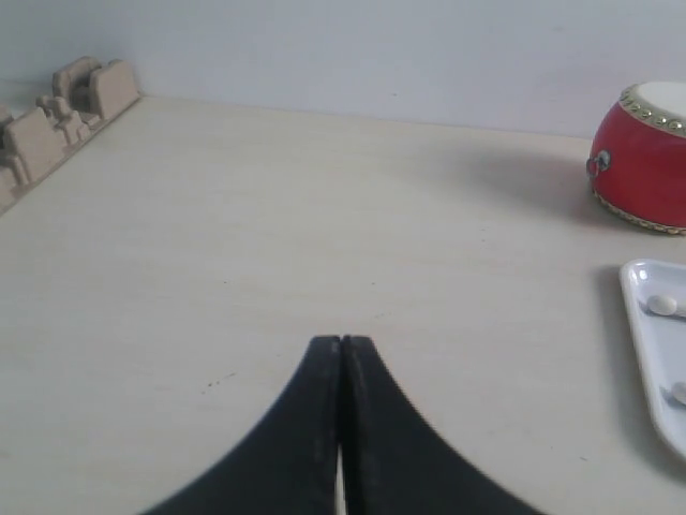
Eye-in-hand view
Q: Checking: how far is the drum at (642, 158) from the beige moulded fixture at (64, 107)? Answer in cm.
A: Approximately 55.8 centimetres
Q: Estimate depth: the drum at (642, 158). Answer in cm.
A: Approximately 46.1 centimetres
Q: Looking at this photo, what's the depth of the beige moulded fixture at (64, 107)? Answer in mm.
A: Approximately 552 millimetres
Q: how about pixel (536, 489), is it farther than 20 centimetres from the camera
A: Yes
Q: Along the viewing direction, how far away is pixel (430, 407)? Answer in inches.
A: Approximately 12.6 inches
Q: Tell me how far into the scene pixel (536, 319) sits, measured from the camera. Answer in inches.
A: Approximately 15.2 inches
